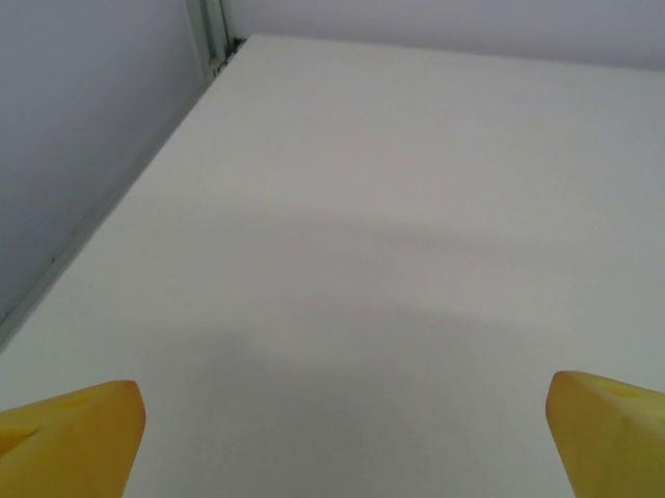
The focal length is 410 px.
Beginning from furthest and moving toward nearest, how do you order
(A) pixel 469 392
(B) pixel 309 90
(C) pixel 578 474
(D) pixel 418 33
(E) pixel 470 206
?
(D) pixel 418 33 > (B) pixel 309 90 > (E) pixel 470 206 > (A) pixel 469 392 > (C) pixel 578 474

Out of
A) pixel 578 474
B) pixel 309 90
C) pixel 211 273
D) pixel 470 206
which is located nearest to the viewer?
pixel 578 474

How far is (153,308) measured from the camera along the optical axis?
0.701 feet

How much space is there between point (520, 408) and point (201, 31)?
490 mm

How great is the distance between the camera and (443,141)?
0.328m

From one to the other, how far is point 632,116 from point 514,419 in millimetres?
336

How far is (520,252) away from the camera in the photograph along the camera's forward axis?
0.252 metres

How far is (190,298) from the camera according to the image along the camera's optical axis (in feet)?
0.719

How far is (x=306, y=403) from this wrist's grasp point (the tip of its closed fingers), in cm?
9.9

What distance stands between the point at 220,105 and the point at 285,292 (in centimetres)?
20.6

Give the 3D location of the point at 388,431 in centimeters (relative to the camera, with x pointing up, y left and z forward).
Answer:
(-8.0, -2.6, 17.8)

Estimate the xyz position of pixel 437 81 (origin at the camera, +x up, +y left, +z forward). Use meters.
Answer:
(0.165, -0.107, 0.399)

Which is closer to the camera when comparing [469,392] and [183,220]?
[469,392]

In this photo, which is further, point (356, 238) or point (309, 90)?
point (309, 90)

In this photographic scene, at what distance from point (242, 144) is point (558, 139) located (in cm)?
26.1

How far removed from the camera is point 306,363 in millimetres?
198

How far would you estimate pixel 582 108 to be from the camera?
37.8 cm

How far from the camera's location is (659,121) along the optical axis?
0.368 meters

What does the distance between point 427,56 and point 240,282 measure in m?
0.345

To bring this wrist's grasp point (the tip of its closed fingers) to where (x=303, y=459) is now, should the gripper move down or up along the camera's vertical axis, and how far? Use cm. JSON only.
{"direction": "down", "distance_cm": 5.3}

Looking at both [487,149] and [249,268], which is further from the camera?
[487,149]

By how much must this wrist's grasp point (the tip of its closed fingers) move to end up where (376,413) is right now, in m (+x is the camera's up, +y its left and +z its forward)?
(-0.040, -0.020, 0.090)

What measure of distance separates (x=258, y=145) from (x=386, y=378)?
0.202 metres

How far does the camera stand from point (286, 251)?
0.244 meters

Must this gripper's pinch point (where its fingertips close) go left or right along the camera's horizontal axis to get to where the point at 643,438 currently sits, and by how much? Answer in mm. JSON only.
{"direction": "right", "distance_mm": 49}

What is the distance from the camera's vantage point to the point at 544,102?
382 mm

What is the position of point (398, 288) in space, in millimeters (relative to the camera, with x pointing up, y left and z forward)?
(-22, -39, 230)
